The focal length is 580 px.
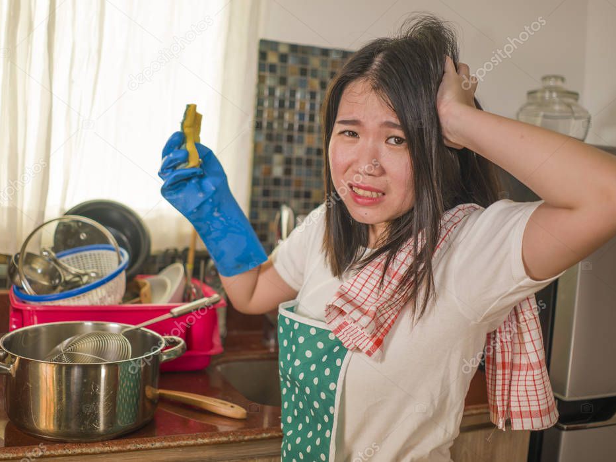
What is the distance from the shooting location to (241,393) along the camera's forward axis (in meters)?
1.44

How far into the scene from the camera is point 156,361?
40.9 inches

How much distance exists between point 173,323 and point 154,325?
0.04 metres

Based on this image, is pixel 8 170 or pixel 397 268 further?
pixel 8 170

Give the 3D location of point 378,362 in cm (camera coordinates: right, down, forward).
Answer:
(10, 19, 84)

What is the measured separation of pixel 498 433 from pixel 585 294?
336 mm

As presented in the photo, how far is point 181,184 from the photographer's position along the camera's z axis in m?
1.01

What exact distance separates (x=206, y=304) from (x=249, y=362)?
1.04 ft

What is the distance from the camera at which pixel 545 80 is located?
1589 mm

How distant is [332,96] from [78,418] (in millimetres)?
660

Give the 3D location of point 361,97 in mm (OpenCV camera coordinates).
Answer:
(78, -196, 851)

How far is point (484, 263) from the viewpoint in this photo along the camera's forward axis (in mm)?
754

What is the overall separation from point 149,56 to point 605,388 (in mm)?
1332

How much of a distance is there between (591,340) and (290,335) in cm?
67

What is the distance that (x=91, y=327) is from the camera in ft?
3.71

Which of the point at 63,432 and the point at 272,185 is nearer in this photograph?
the point at 63,432

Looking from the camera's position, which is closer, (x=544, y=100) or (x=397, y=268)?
(x=397, y=268)

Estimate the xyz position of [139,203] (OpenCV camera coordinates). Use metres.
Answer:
(-0.45, -0.07, 1.56)

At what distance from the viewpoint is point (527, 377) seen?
0.91m

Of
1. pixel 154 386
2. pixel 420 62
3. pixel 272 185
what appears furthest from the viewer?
pixel 272 185

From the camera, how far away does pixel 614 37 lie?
1.69 m

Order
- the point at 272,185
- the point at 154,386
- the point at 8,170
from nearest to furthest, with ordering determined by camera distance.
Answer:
the point at 154,386
the point at 8,170
the point at 272,185

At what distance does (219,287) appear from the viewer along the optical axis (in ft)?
5.16
